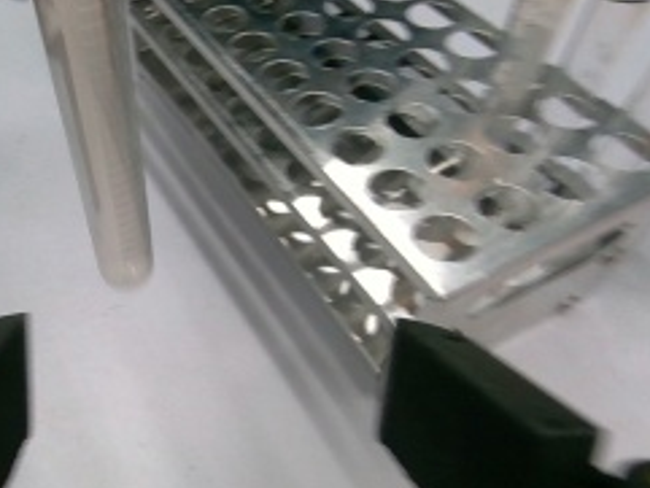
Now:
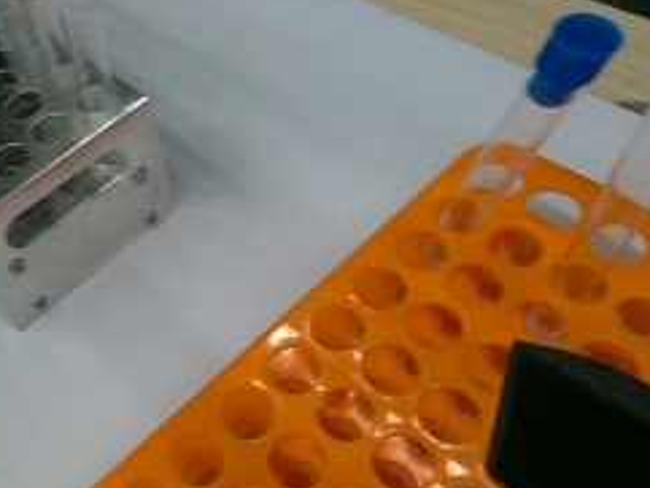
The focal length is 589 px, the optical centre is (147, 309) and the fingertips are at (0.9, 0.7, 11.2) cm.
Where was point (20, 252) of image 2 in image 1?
[469, 321]
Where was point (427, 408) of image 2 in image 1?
out of view
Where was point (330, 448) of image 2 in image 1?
out of view
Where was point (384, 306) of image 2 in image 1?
out of view
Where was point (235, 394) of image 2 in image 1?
out of view
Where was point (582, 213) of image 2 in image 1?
out of view
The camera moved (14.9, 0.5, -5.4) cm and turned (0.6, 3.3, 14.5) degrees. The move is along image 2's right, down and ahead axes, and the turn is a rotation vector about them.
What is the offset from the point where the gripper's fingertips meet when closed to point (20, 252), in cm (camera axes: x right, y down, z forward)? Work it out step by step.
Same point in image 1: (469, 321)
Lens distortion: small
Corrected for the turn = (469, 321) rotated by (-0.6, -3.3, -14.5) degrees = (420, 252)
Disparity in x = 420 - 20 = 400 px
Pixels from centre = 420 - 147 = 273 px
Depth = (focal length × move right - pixels from centre × move ahead) / disparity = (589 × 14.9 - 273 × (-5.4)) / 400 = (8776.1 - (-1474.2)) / 400 = 10250.3 / 400 = 25.6 cm
Right of the camera = (x - centre x) × depth / focal length = (20 - 147) × 25.6 / 589 = -5.5 cm
Down from the camera = (y - centre y) × depth / focal length = (252 - 309) × 25.6 / 589 = -2.5 cm
From the fingertips = (right, down, depth) - fingertips = (-5.5, -2.5, 25.6) - (0.9, 0.7, 11.2) = (-6.4, -3.2, 14.4) cm
Would closing now pinch that exact spot? no
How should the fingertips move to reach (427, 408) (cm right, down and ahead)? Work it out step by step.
Same point in image 1: out of view, so can't triangulate
Depth ≈ 18.6 cm
Right of the camera = (x - centre x) × depth / focal length = (427 - 147) × 18.6 / 589 = 8.8 cm
Down from the camera = (y - centre y) × depth / focal length = (408 - 309) × 18.6 / 589 = 3.1 cm
From the fingertips = (right, down, depth) - fingertips = (8.8, 3.1, 18.6) - (0.9, 0.7, 11.2) = (7.9, 2.4, 7.4) cm
Would closing now pinch that exact spot? no
